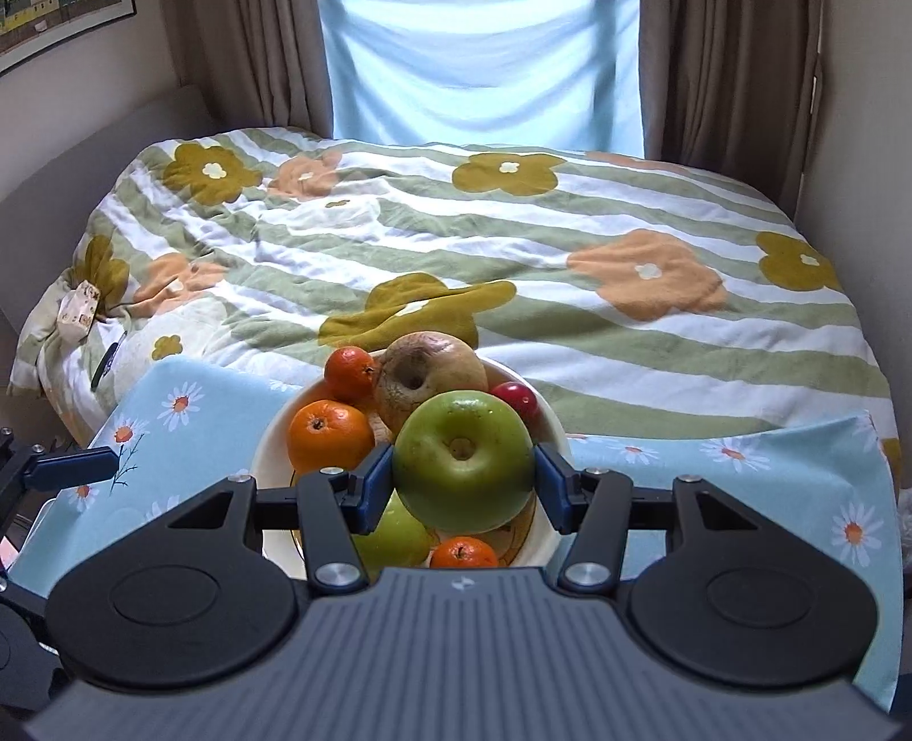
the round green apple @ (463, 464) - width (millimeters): 41
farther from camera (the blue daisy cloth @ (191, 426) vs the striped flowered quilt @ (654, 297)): striped flowered quilt
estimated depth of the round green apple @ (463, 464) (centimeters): 12
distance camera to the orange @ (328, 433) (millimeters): 241
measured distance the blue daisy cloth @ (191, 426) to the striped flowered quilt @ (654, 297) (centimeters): 64
